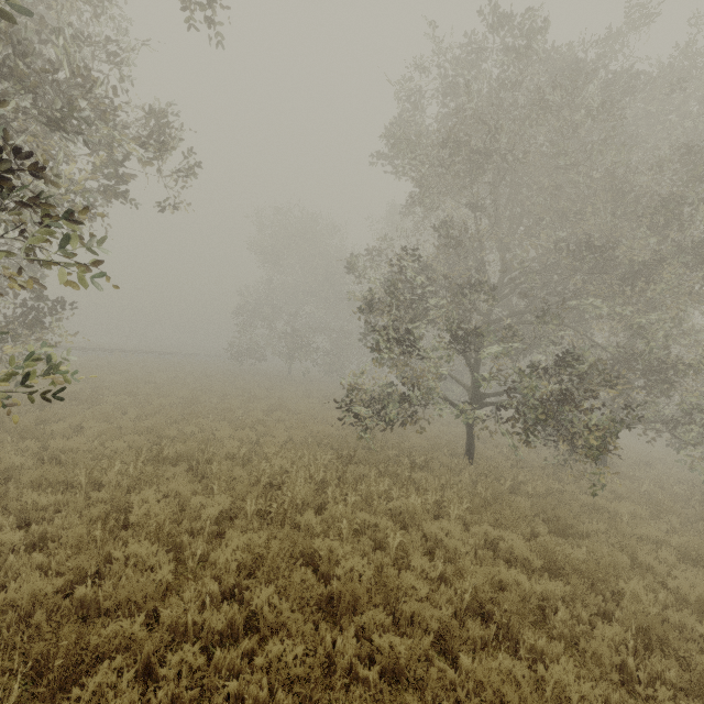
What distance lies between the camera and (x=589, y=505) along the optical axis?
1023 cm

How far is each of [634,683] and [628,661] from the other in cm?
36

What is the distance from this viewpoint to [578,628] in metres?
5.19

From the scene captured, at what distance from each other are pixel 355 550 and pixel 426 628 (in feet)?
5.78

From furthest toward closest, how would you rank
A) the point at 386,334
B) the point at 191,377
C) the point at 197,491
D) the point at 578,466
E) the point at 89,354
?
the point at 89,354, the point at 191,377, the point at 578,466, the point at 386,334, the point at 197,491

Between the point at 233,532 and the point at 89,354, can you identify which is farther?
the point at 89,354

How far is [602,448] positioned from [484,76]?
1070cm

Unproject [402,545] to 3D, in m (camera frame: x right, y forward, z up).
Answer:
(0.91, 6.39, -3.50)

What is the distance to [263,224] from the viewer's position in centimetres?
3453

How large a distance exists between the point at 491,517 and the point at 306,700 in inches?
226

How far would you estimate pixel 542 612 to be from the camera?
5750 mm

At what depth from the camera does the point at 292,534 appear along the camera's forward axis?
6414mm

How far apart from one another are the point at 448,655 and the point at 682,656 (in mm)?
3233

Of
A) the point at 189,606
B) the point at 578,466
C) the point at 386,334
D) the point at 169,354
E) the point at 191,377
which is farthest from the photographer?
the point at 169,354

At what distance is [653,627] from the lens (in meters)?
4.77

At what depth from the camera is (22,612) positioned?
398 centimetres

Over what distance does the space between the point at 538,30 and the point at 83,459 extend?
14975mm

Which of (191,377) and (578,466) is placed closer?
(578,466)

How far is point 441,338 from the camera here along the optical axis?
10391 millimetres

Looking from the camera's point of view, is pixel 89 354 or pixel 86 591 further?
pixel 89 354

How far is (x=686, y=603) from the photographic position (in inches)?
231

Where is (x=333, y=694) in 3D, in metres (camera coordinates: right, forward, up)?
(-0.19, 3.76, -3.66)
